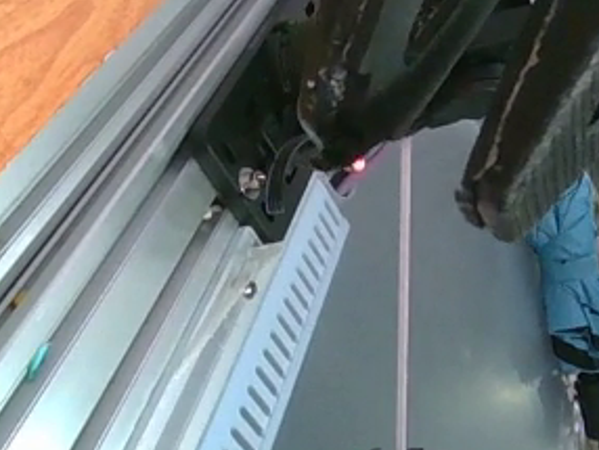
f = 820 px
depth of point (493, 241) Point (493, 241) lies at roughly 702 mm from the camera.
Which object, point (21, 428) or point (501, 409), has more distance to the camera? In terms of distance to the camera, between point (21, 428) and point (501, 409) the larger belongs to point (501, 409).
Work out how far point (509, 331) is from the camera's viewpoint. Looking through the camera, point (509, 331) is about 692 mm away.
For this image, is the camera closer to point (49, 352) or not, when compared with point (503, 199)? No
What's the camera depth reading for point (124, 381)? In camera coordinates, point (124, 381) has a depth of 307 mm.
